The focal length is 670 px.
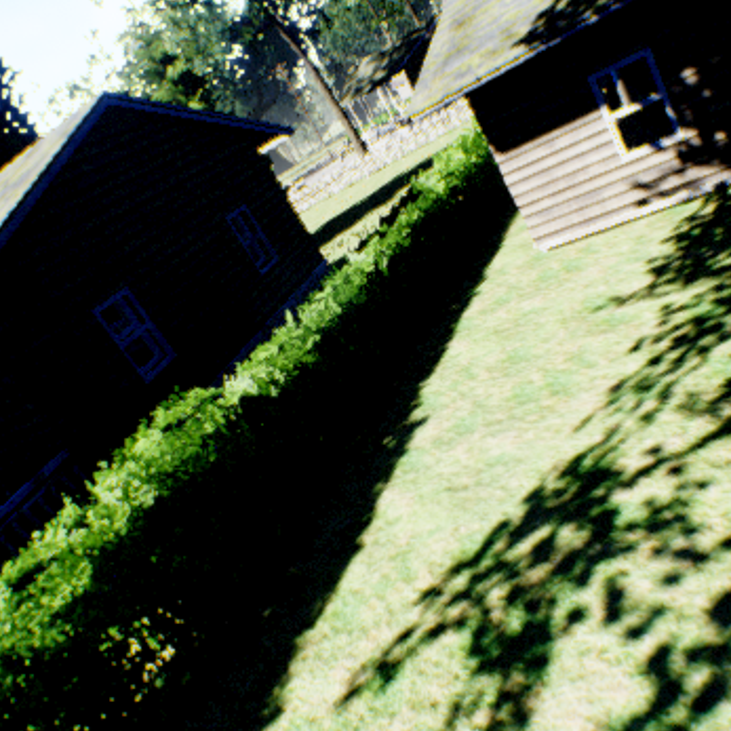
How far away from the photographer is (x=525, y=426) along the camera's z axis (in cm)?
824

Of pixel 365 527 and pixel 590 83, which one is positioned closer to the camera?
pixel 365 527

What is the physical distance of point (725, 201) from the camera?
1083 cm

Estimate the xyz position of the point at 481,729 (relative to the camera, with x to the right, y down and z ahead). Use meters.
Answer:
(0.87, 2.71, 4.99)

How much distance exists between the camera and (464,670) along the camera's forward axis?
5541 mm

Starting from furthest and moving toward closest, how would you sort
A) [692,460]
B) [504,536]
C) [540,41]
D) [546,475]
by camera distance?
1. [540,41]
2. [546,475]
3. [504,536]
4. [692,460]

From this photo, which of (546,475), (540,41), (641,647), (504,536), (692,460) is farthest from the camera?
(540,41)

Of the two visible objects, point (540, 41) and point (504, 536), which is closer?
point (504, 536)

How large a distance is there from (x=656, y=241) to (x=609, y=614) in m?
7.48

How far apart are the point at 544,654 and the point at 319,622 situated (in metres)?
2.68

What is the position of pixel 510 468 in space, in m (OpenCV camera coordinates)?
(1.67, 1.18, 7.64)

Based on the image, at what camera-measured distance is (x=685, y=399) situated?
7034mm

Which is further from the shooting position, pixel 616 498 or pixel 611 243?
pixel 611 243

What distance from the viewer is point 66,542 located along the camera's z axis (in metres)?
7.17

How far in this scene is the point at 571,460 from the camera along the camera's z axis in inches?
282

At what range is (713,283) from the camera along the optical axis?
8793mm

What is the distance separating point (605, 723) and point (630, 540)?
1693 millimetres

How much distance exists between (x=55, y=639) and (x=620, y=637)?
4767 millimetres

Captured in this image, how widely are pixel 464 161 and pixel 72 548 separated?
14.2 m

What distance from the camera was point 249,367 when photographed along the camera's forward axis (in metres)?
10.4

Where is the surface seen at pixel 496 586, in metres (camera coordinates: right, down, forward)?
(1.21, 2.04, 6.17)

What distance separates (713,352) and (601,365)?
1375mm

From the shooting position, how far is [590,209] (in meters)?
12.5
